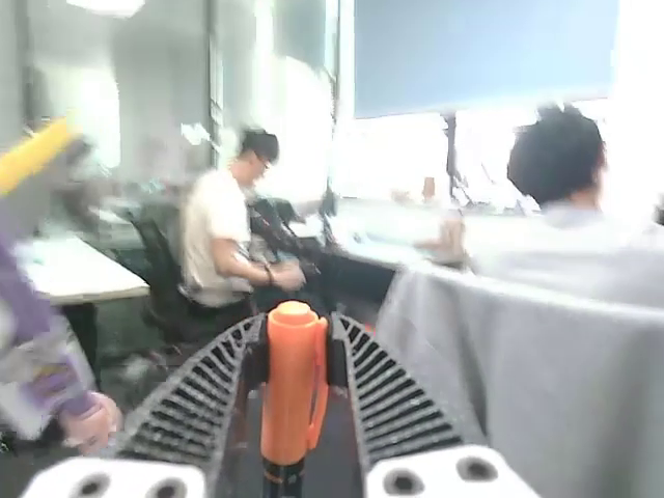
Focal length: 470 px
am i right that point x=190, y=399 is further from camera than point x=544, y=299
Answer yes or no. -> no
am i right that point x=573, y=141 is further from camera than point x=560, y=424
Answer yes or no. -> yes
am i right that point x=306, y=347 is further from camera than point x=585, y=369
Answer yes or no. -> no
